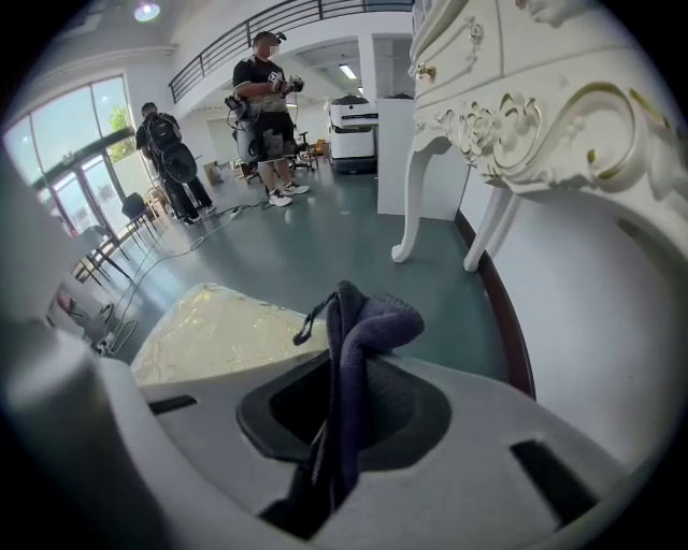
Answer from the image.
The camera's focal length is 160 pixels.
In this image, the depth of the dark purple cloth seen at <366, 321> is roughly 0.096 m.
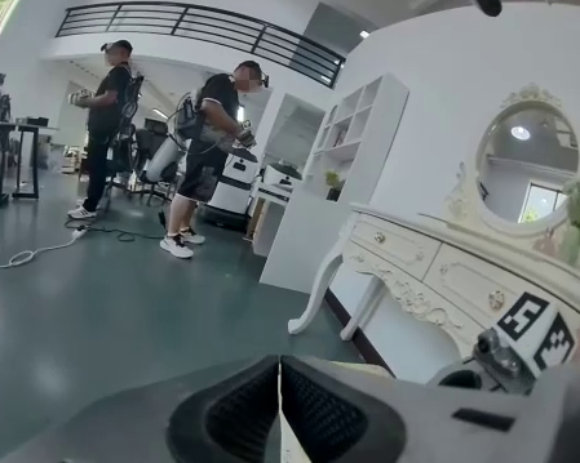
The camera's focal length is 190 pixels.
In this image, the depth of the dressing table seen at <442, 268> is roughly 0.425 m.
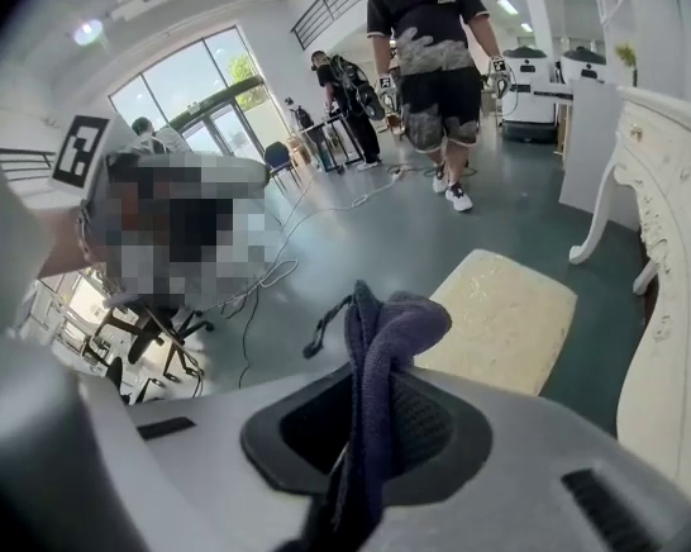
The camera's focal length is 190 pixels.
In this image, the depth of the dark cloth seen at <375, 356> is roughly 0.096 m.
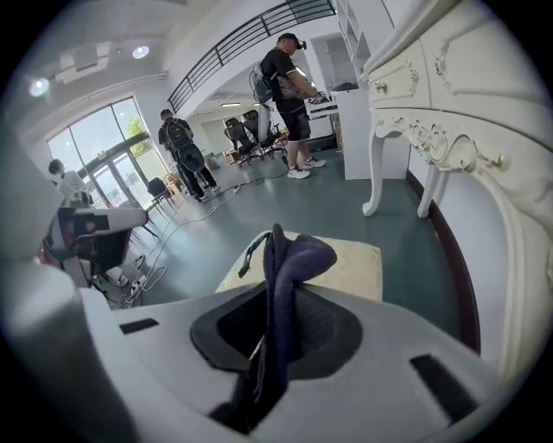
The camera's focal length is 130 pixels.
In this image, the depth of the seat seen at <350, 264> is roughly 0.167 m.
